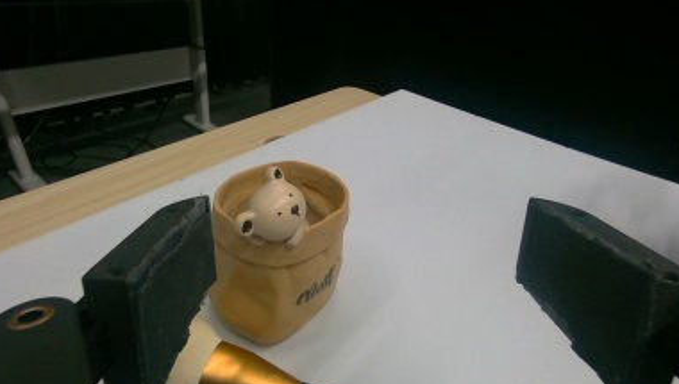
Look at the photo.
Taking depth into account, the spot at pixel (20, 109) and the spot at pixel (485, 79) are 152.8 centimeters apart.
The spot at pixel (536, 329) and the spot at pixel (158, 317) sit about 26.2 centimeters from each other.
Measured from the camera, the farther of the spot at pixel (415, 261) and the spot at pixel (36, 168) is the spot at pixel (36, 168).
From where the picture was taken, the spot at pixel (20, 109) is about 134.1 centimeters away.
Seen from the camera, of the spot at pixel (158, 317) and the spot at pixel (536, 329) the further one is the spot at pixel (536, 329).
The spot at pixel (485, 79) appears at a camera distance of 75.4 centimeters.
